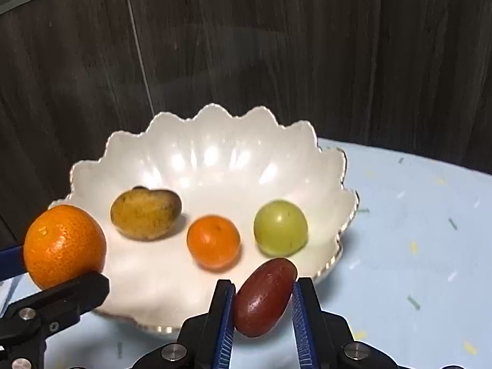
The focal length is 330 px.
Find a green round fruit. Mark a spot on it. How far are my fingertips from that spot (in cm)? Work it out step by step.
Where the fingertips would meet: at (264, 293), depth ~ 12.9 cm
Green round fruit: at (281, 227), depth ~ 27.5 cm
Ahead = object depth - fingertip depth = 27.5 - 12.9 = 14.6 cm
Right of the fingertips ~ 1.5 cm
Down from the fingertips ~ -1.6 cm
Straight-line distance = sqrt(ahead**2 + right**2 + down**2) = sqrt(14.6**2 + 1.5**2 + (-1.6)**2) = 14.8 cm
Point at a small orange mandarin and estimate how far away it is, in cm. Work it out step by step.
Location: (213, 241)
Opposite edges: (189, 252), (239, 234)
Apparent span = sqrt((239 - 189)**2 + (252 - 234)**2) = 53 px
Physical span ~ 4.6 cm
Depth = focal length * physical span / apparent span = 330 * 4.6 / 53 = 28.6 cm
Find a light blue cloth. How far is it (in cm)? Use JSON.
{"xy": [430, 262], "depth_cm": 28.4}
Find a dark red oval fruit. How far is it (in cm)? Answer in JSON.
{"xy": [265, 297], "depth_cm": 10.9}
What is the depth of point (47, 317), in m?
0.10
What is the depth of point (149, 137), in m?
0.38
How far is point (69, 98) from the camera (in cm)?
46.7
